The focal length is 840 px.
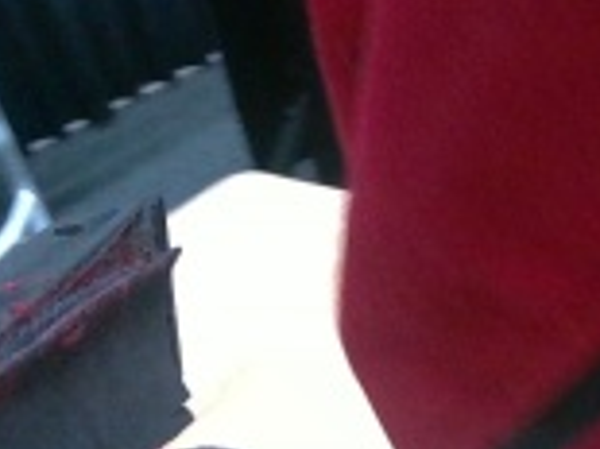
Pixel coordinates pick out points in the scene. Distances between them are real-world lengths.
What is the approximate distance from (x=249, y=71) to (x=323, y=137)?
0.193 m

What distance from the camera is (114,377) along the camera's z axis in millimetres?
87

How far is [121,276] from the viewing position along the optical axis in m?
0.088

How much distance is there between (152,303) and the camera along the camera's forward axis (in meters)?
0.093

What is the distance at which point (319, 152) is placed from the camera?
68.61 inches

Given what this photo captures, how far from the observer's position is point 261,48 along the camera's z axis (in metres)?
1.639

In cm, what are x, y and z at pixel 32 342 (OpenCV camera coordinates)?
(-2.2, 1.0, 7.6)

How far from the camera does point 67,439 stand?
0.080m

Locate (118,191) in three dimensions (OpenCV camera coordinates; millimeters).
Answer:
(-431, -81, 2187)

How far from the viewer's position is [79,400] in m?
0.082

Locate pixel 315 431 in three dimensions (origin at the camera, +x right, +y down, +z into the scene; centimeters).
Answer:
(1.0, 10.9, 44.9)

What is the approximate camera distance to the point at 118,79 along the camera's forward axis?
262.6 cm

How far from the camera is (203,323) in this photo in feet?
1.823
